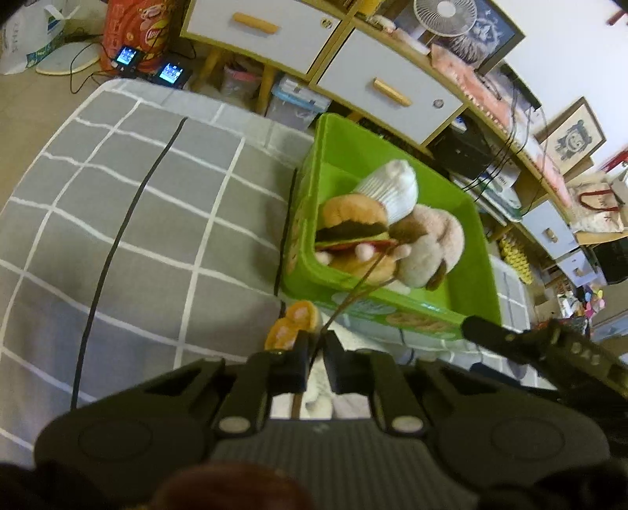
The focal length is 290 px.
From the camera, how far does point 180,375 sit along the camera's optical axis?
7.9cm

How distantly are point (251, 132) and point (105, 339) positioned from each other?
0.888ft

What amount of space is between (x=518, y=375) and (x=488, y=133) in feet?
2.742

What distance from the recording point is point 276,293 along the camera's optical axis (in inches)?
9.45

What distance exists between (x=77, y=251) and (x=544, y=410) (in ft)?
0.880

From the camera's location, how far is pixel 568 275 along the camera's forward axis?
48.17 inches

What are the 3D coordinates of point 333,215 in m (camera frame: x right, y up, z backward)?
(0.009, 0.040, -0.213)

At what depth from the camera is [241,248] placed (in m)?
0.240

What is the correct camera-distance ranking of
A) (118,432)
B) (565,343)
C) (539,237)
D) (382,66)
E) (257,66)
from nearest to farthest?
1. (118,432)
2. (565,343)
3. (382,66)
4. (257,66)
5. (539,237)

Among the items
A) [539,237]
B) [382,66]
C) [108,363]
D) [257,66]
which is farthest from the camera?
[539,237]

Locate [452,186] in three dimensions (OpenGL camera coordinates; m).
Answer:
(0.183, 0.116, -0.367)

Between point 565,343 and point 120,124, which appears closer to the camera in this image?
point 565,343

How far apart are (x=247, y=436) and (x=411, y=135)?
896 mm

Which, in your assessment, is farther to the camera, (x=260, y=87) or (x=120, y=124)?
(x=260, y=87)

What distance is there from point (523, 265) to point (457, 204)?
126.6 centimetres

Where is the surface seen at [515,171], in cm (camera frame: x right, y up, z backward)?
(77.0, 39.1, -92.7)

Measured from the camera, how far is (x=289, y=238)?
0.851 ft

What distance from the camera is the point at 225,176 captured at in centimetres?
26.4

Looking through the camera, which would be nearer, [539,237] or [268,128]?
[268,128]

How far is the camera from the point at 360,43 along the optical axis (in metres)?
0.557

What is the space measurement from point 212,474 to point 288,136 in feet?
1.196

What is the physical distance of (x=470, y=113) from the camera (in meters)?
0.806

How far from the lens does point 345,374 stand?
9.7cm
